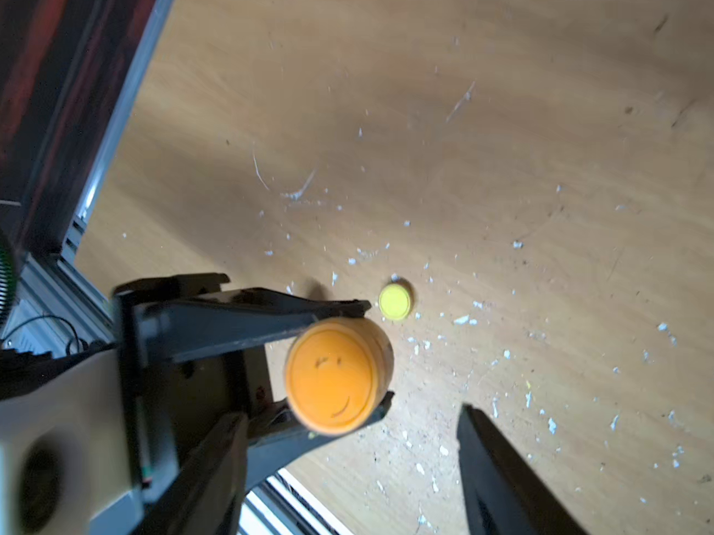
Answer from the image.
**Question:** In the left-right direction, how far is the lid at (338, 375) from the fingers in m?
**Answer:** left by 0.002

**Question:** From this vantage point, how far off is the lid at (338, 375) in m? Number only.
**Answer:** 0.119

